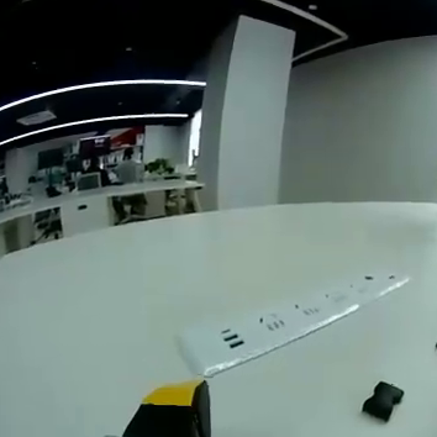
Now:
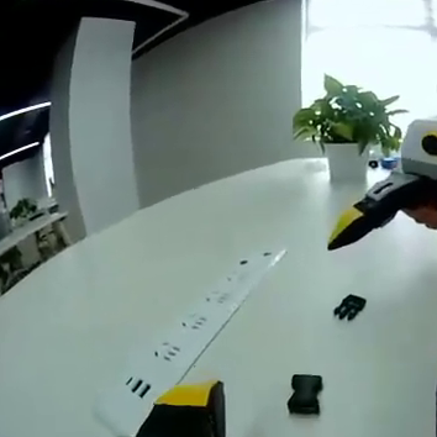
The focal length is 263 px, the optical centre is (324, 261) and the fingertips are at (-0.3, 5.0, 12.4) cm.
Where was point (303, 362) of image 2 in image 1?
[392, 374]
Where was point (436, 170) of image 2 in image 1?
out of view
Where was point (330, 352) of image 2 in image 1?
[421, 375]
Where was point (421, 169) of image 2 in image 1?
out of view
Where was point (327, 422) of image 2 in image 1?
[394, 430]
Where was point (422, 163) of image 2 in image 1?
out of view
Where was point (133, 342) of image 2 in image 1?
[242, 304]
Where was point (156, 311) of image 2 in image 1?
[273, 288]
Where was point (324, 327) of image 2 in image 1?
[422, 354]
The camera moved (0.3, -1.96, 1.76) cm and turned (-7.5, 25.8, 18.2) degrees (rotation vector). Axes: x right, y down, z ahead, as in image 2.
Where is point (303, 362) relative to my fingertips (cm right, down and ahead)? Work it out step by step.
In image 1: (392, 374)
Lens distortion: large, but it mostly cancels out here
With the camera's turn undone = (392, 374) rotated by (7.5, -25.8, -18.2) degrees = (297, 326)
Parallax in y = 326 - 362 = -36 px
Pixels from centre = 326 - 261 = 65 px
Depth = (focal length * move down - pixels from centre * move ahead) / parallax = (263 * (-1.96) - 65 * 1.76) / (-36) = (-515.48 - 114.4) / (-36) = -629.88 / (-36) = 17.5 cm
Right of the camera: about -1.5 cm
Down from the camera: about 7.2 cm
From the fingertips = (right, down, depth) - fingertips = (-1.5, 7.2, 17.5) - (-0.3, 5.0, 12.4) = (-1.2, 2.2, 5.1) cm
Is that point where the fingertips would close? no
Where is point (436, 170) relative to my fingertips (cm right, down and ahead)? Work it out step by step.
In image 1: out of view, so can't triangulate
Estimated depth: about 24.4 cm
Right of the camera: about 11.7 cm
Down from the camera: about -9.4 cm
From the fingertips = (right, down, depth) - fingertips = (11.7, -9.4, 24.4) - (-0.3, 5.0, 12.4) = (12.0, -14.4, 12.0) cm
Is that point where the fingertips would close? no
